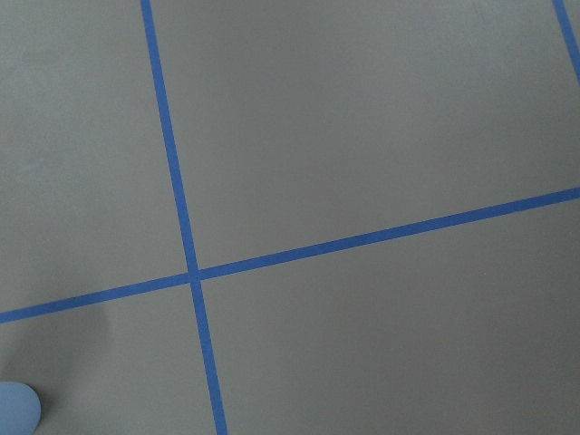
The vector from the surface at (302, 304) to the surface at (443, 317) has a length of 128 mm.
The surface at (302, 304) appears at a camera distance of 390 mm.
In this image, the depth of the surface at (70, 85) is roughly 430 mm.
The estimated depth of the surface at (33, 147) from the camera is 425 mm.
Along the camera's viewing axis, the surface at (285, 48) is 418 mm out.
